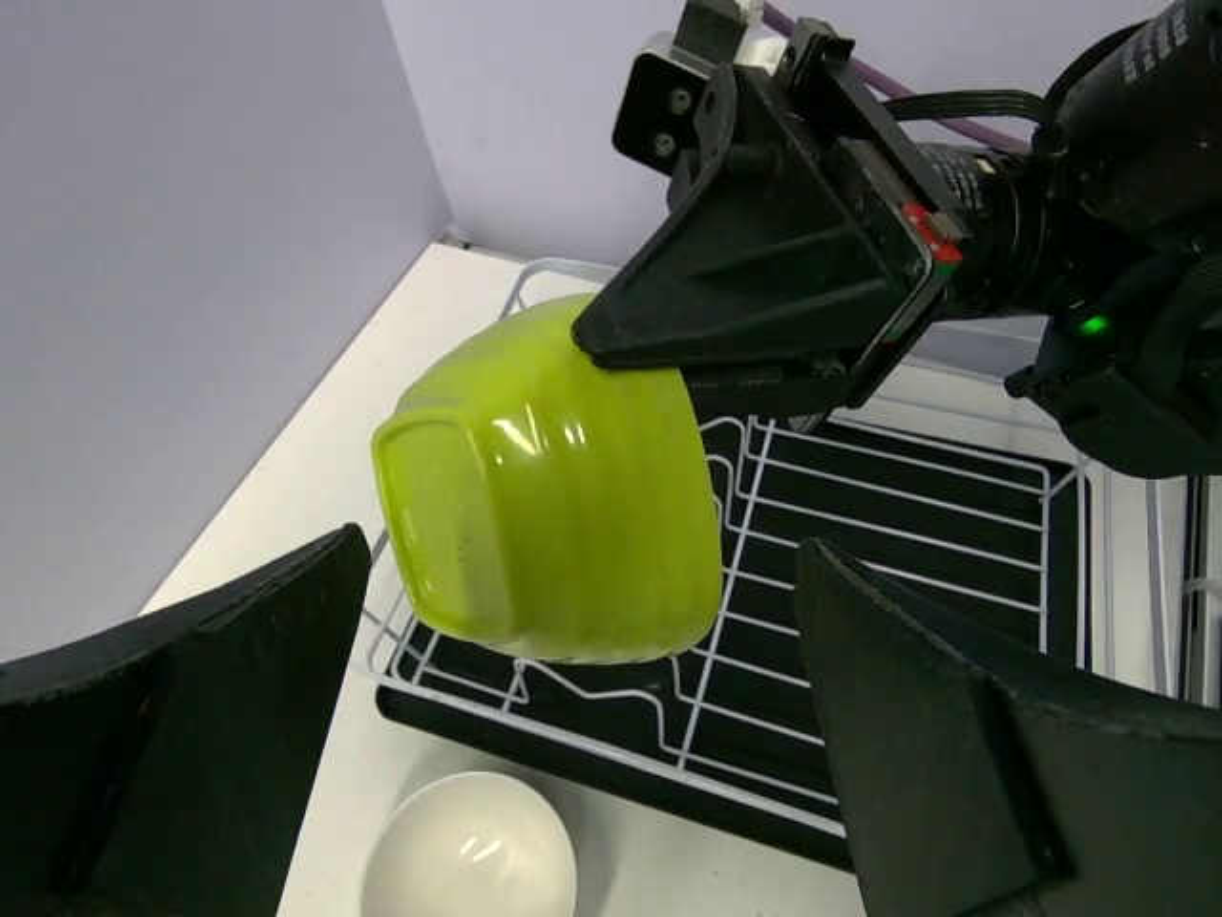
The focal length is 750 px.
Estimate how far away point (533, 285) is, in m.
0.72
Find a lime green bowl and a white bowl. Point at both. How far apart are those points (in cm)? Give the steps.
Lime green bowl: at (545, 488), depth ≈ 16.4 cm
White bowl: at (478, 845), depth ≈ 43.7 cm
Gap across the image ≈ 22.8 cm
Depth gap = 43.7 - 16.4 = 27.3 cm
Total distance = √(gap across the image² + depth gap²) = √(22.8² + 27.3²) = 35.6 cm
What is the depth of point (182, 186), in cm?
49.5
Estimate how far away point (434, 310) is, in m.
0.72
